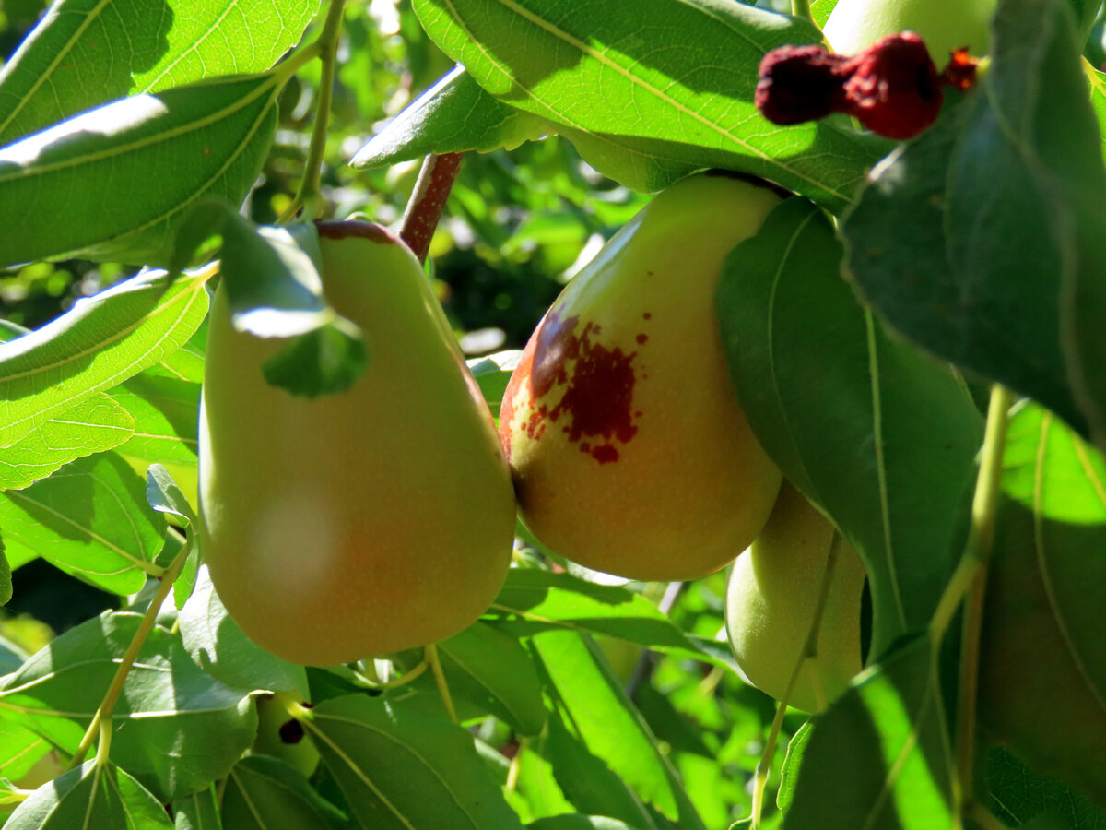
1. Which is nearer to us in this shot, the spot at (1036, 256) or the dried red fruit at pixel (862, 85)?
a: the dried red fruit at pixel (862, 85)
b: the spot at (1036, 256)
b: the spot at (1036, 256)
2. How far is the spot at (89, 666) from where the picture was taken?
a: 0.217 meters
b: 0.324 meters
a: 0.217 meters
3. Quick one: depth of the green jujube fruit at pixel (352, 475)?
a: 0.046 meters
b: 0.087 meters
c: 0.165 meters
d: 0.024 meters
c: 0.165 meters
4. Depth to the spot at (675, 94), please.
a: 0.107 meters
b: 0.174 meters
b: 0.174 meters
